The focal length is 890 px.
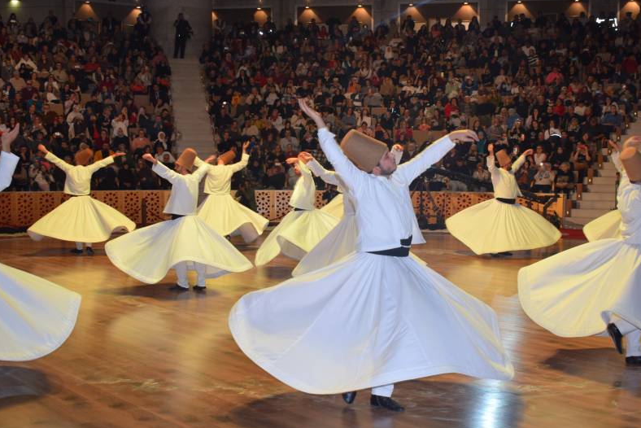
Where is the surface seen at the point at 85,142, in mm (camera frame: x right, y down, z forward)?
(-4846, -1464, 18219)

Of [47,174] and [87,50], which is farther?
[87,50]

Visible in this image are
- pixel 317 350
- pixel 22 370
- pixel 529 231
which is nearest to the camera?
pixel 317 350

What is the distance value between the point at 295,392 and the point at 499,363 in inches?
55.8

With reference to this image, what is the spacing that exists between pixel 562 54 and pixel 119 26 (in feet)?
40.2

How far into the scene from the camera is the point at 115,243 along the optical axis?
10.2m

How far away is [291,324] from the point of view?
5.40 meters

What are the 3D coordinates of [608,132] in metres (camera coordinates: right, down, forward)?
(6.36, -1.80, 19.64)

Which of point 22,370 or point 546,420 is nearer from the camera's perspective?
point 546,420

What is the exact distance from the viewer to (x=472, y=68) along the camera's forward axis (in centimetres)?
2309

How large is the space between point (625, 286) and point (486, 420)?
1.95 metres

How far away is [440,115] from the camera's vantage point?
2070 centimetres

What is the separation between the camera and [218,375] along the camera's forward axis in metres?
6.36

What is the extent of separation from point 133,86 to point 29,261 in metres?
10.7

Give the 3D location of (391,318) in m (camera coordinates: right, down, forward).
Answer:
(0.42, 0.61, 5.20)

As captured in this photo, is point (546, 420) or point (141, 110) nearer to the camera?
point (546, 420)

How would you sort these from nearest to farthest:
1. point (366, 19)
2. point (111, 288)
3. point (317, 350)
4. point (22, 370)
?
point (317, 350)
point (22, 370)
point (111, 288)
point (366, 19)

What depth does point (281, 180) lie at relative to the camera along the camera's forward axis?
19280 millimetres

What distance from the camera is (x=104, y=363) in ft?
22.1

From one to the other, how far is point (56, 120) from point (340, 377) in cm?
1495

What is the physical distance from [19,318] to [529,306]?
385 cm

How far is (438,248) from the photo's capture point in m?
14.9

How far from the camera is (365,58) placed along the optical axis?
24.0m
